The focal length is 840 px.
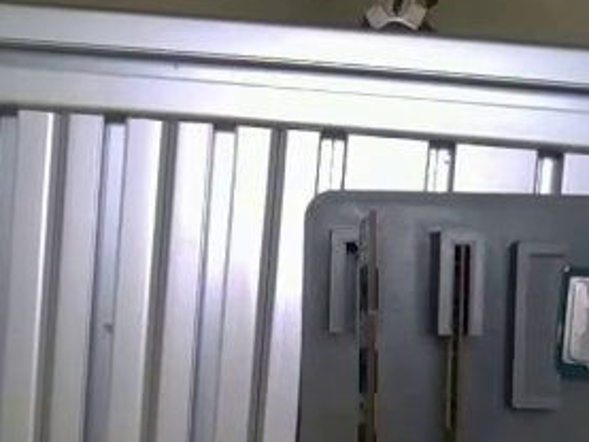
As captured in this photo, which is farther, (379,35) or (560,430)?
(379,35)

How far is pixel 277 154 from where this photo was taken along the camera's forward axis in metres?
0.310

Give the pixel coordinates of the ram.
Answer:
(366, 413)

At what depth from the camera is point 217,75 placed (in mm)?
314

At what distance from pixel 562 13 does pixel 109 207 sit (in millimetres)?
850

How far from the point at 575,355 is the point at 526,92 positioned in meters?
0.097

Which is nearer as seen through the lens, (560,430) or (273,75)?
(560,430)

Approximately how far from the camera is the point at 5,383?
304 millimetres

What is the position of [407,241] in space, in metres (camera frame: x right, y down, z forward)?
(0.040, 0.008, 0.298)

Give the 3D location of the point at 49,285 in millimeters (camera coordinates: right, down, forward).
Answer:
(-89, 24, 306)

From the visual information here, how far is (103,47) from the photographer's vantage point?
1.029 feet

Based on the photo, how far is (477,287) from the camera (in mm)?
283

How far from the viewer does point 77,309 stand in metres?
0.306

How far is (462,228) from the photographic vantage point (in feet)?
0.969

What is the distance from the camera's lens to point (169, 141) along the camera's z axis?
0.311 metres

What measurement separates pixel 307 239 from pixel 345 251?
0.050 ft

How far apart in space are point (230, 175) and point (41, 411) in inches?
4.36
